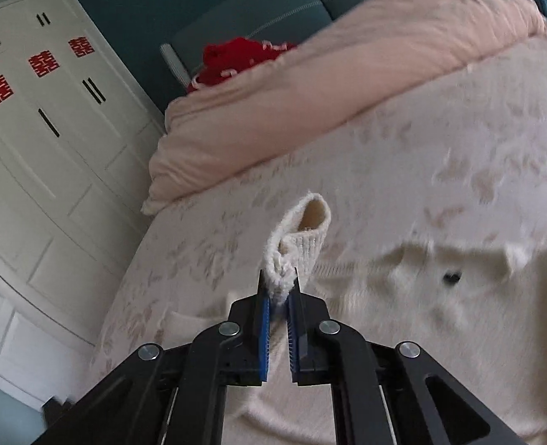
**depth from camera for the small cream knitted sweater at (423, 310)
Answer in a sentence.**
The small cream knitted sweater at (423, 310) has a depth from the camera of 0.237 meters.

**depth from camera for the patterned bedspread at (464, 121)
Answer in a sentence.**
The patterned bedspread at (464, 121) has a depth from the camera of 0.374 meters.

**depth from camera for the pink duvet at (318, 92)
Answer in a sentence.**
The pink duvet at (318, 92) has a depth from the camera of 0.572 meters.

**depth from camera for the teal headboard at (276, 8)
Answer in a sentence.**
The teal headboard at (276, 8) has a depth from the camera of 1.026 meters.

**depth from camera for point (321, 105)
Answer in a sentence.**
Point (321, 105) has a depth from the camera of 0.581 meters.

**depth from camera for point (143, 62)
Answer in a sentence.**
Point (143, 62) has a depth from the camera of 1.381 meters.

